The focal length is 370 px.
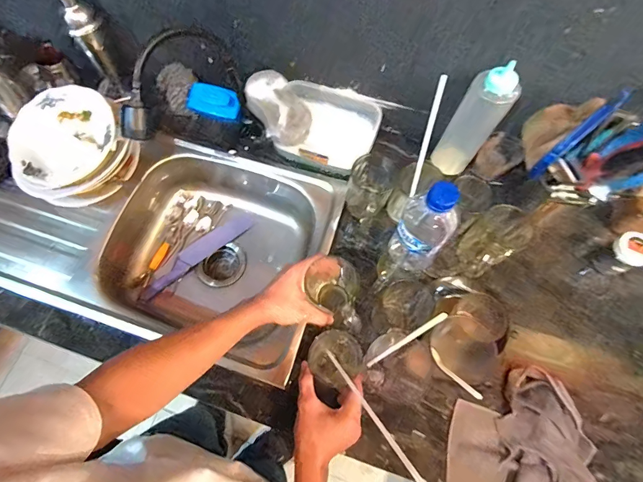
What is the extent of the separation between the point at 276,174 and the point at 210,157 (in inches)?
5.69

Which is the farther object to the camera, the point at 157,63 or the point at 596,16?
the point at 157,63

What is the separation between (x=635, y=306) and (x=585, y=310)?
95 mm

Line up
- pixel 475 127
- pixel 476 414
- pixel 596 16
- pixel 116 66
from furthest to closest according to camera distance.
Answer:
pixel 116 66 > pixel 475 127 > pixel 476 414 > pixel 596 16

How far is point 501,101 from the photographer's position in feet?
1.93

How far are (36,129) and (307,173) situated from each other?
0.50 m

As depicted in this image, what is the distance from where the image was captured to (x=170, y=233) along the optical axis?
79.3 centimetres

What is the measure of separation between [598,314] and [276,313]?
1.859 ft

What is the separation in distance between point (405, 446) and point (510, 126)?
0.58 m

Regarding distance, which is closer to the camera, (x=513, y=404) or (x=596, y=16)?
(x=596, y=16)

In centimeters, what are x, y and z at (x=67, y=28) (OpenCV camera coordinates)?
(-49.6, -41.3, 67.8)

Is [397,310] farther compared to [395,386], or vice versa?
[397,310]

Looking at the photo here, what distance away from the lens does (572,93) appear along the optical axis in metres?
0.63

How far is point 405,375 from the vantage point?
58.7 cm

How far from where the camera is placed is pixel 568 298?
0.69 metres

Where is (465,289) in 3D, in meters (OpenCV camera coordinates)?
(0.223, 0.076, 0.605)

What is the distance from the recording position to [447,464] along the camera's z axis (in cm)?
57.1

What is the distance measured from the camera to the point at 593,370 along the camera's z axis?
0.65 meters

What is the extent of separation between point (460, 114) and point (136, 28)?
643mm

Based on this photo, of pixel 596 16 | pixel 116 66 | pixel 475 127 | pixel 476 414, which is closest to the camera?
pixel 596 16

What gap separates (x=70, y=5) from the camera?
648 millimetres

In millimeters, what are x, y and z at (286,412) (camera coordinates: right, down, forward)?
(-58, 277, 595)

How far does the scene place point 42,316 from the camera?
0.60 m
